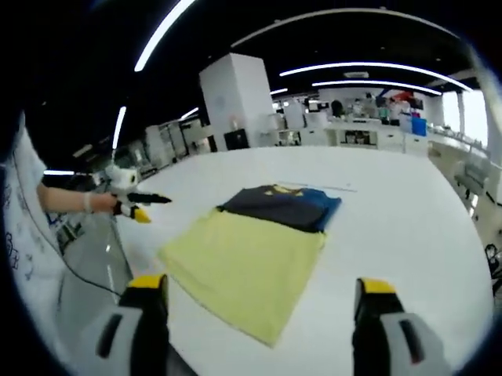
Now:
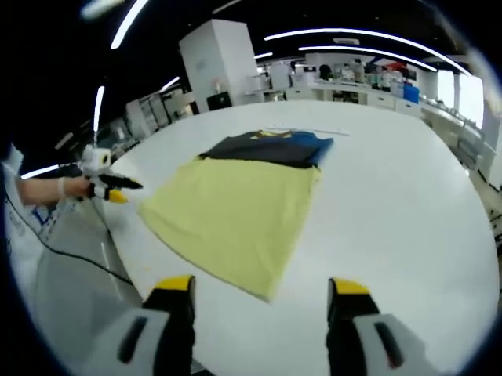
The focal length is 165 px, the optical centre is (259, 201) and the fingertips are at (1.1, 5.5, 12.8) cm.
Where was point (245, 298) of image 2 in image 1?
[253, 343]
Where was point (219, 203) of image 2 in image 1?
[235, 261]
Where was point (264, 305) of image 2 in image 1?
[268, 349]
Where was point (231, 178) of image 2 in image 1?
[246, 238]
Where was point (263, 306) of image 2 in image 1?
[266, 350]
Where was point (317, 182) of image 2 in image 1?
[322, 247]
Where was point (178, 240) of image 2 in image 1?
[197, 290]
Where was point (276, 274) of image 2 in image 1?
[280, 326]
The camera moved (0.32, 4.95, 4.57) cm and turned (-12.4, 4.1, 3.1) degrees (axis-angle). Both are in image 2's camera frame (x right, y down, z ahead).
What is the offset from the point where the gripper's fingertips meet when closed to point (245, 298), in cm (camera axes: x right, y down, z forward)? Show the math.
Match in image 1: (253, 343)
Lens distortion: too large to triangulate
Estimated depth ≈ 15.1 cm
Right of the camera ≈ -1.4 cm
Down from the camera ≈ 10.1 cm
Offset = (right, down, depth) - fingertips = (-1.4, 10.1, 15.1) - (1.1, 5.5, 12.8) = (-2.5, 4.6, 2.3) cm
Between the fingers? no
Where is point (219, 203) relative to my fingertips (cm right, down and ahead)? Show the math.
Match in image 1: (235, 261)
Lens distortion: too large to triangulate
Estimated depth ≈ 27.2 cm
Right of the camera ≈ -6.8 cm
Down from the camera ≈ 0.2 cm
Offset = (right, down, depth) - fingertips = (-6.8, 0.2, 27.2) - (1.1, 5.5, 12.8) = (-7.9, -5.3, 14.4) cm
Between the fingers? no
